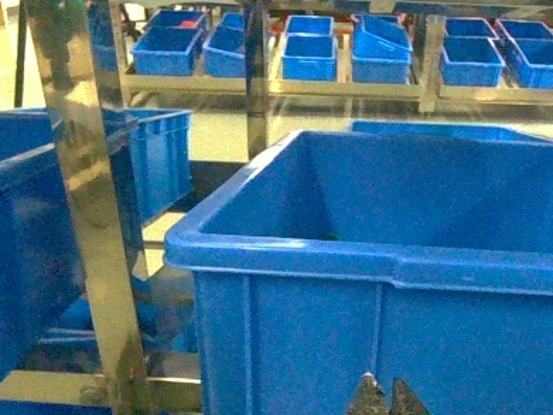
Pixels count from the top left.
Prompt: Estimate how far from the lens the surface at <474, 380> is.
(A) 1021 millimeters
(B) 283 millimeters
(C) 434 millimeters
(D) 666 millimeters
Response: (B) 283 millimeters

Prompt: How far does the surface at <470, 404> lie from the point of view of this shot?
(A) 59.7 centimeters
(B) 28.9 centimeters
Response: (B) 28.9 centimeters

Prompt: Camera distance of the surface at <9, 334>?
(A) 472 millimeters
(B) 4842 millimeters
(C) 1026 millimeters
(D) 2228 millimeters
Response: (A) 472 millimeters

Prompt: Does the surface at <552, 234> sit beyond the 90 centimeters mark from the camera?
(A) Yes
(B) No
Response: (B) No

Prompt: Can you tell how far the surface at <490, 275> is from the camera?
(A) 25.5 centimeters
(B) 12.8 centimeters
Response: (A) 25.5 centimeters

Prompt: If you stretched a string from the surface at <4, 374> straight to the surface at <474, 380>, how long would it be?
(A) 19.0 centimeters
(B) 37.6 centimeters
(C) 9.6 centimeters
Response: (B) 37.6 centimeters

